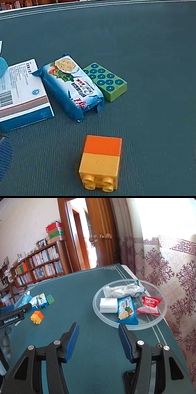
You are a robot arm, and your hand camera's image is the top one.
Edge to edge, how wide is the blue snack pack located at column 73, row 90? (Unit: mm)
Approximately 46 millimeters.
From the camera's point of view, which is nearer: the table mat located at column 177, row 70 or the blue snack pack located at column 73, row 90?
The blue snack pack is closer.
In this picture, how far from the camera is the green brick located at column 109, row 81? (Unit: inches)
The camera is 11.1 inches from the green brick located at column 109, row 81.
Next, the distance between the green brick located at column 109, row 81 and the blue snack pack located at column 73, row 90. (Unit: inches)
Approximately 1.9 inches.
